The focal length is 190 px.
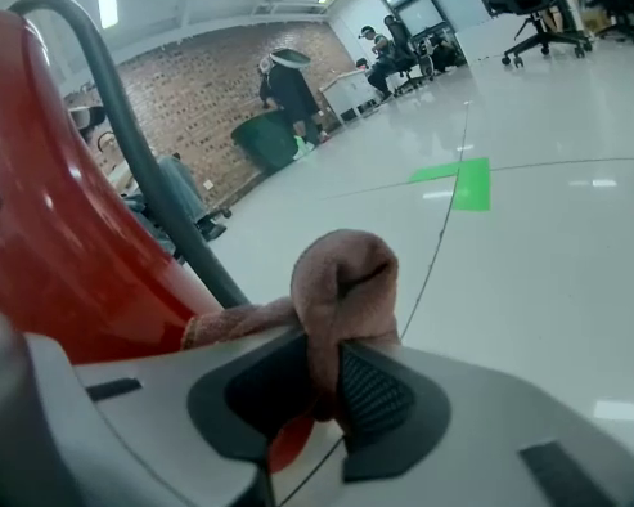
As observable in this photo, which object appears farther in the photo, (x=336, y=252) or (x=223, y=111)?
(x=223, y=111)

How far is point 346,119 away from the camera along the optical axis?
3.083m

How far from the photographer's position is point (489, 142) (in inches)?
9.65

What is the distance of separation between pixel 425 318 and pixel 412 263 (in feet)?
0.219

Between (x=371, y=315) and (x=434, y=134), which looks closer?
(x=371, y=315)

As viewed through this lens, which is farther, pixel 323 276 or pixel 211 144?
pixel 211 144

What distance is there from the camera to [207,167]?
2009 millimetres

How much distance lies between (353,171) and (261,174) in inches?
87.76

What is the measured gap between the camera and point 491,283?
0.420ft

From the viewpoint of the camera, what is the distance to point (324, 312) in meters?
0.094

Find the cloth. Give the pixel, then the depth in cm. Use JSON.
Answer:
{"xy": [344, 278], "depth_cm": 9.6}

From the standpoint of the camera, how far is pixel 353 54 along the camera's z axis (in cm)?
305.5

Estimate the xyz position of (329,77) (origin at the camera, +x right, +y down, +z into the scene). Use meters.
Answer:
(0.232, -3.409, 2.879)

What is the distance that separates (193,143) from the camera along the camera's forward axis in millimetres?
1852

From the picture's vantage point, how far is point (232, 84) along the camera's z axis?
1946mm

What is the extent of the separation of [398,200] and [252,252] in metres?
0.384

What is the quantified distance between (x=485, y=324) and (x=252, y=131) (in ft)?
7.562

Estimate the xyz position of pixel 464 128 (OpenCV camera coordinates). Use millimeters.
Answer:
(361, -295, 337)

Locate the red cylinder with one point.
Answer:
(28,239)
